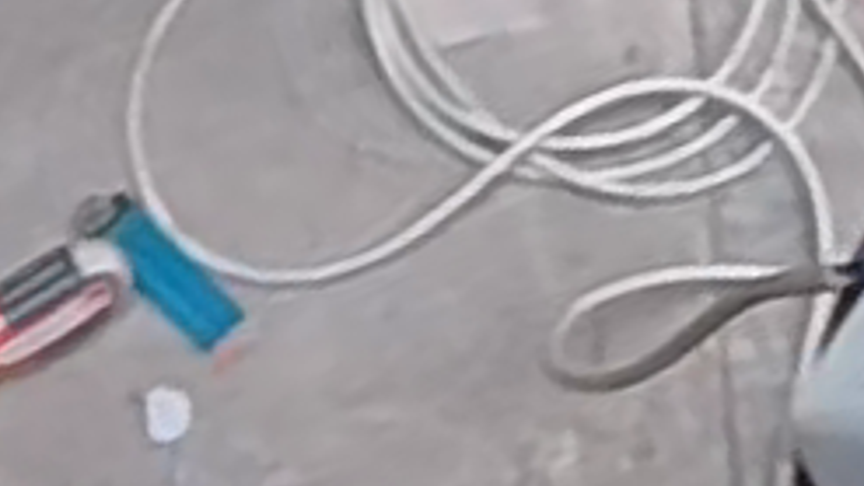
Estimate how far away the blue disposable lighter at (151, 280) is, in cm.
89.1
